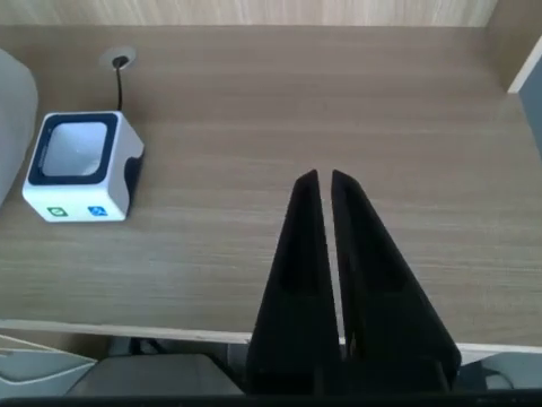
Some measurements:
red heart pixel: Not in frame.
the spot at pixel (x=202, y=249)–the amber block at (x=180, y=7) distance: No amber block in view.
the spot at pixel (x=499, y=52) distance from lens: 51.7 cm.
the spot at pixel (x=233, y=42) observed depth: 59.2 cm.
